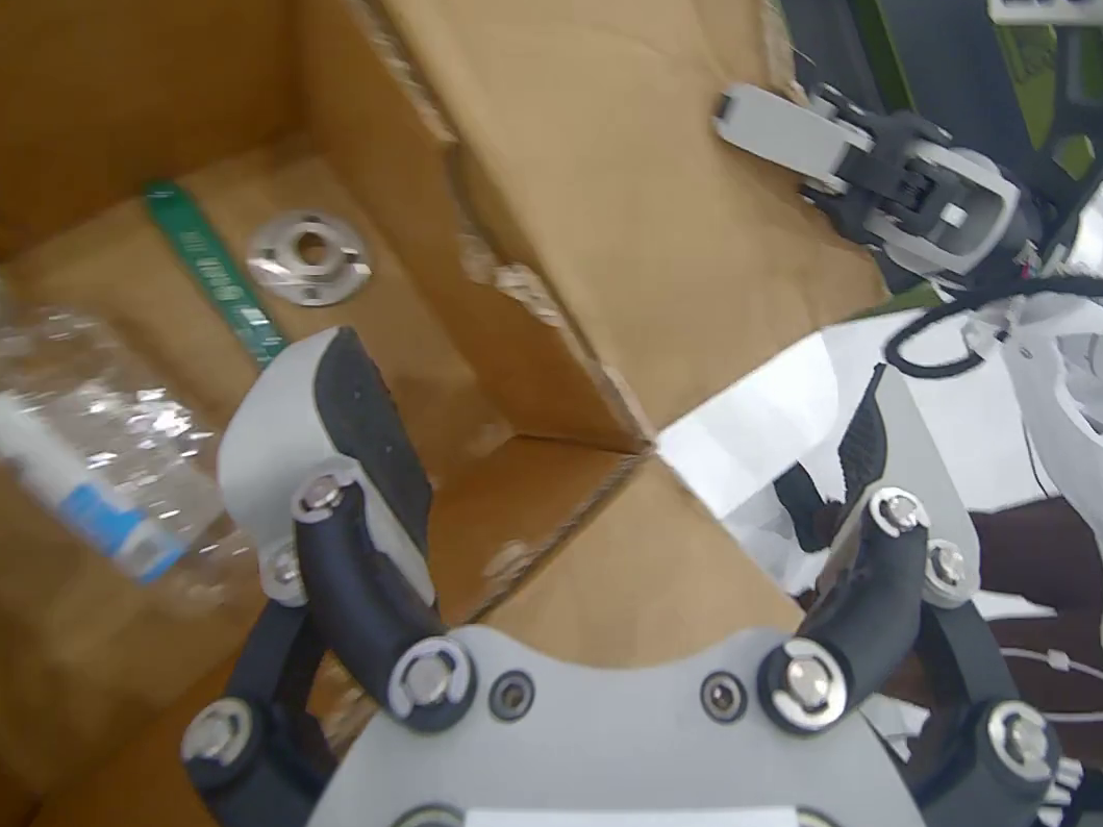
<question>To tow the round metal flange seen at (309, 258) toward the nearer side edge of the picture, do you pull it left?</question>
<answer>yes</answer>
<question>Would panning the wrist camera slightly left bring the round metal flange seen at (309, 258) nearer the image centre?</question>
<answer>yes</answer>
